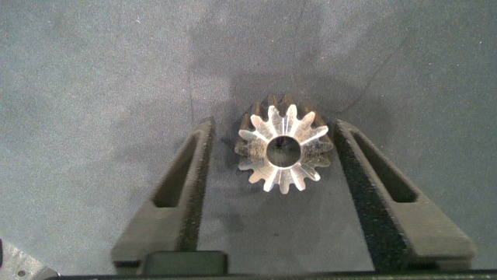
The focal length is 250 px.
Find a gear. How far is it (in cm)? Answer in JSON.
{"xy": [282, 148], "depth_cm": 11.7}
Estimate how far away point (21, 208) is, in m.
0.160
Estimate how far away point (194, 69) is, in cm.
12.0
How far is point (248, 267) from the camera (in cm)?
16.6
